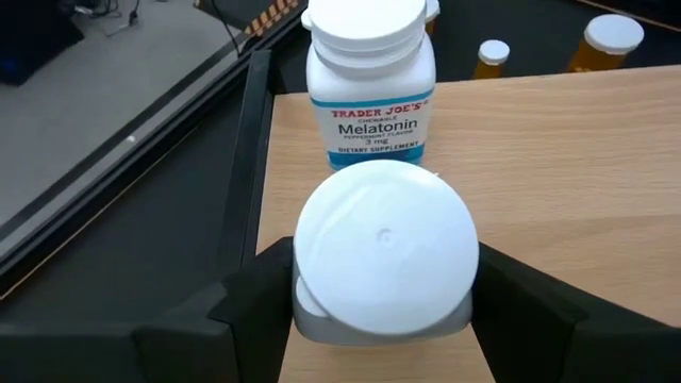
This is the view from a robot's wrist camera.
**Question:** Looking at this photo, what's the depth of pixel (273, 221) in inches? Format: JSON
**Answer:** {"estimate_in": 6.7}

**Question:** How far off is pixel (79, 228) from whoever took this picture in inches? Format: JSON
**Answer:** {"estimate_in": 13.9}

**Question:** Check whether pixel (612, 260) lies at a greater depth than pixel (17, 159). Format: JSON
**Answer:** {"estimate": false}

**Question:** Between pixel (17, 159) and pixel (194, 114), what's the distance in inches? Format: JSON
**Answer:** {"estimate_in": 66.8}

**Question:** Camera distance of pixel (194, 114) in inches? Format: JSON
**Answer:** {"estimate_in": 15.4}

